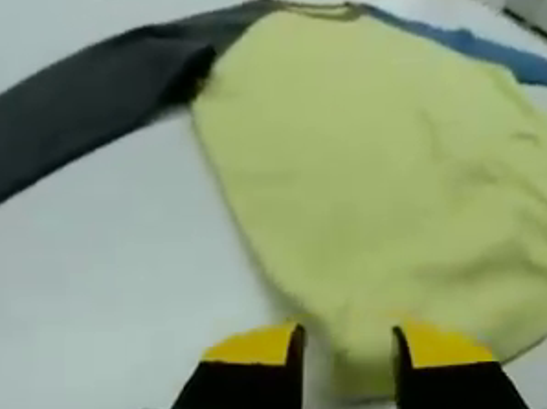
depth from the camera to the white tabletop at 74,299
0.151 meters

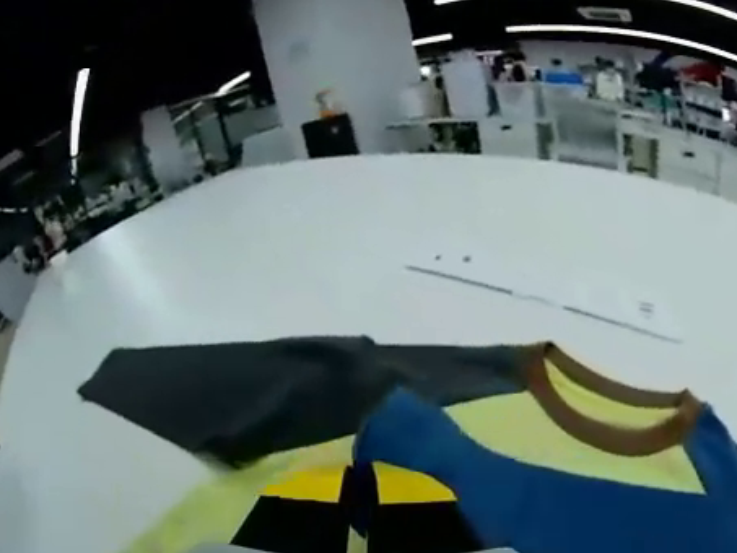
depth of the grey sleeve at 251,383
0.255 meters

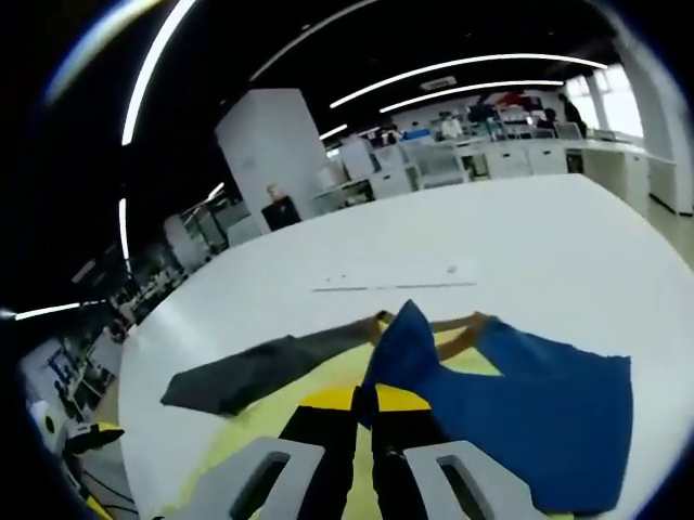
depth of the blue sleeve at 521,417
0.115 meters

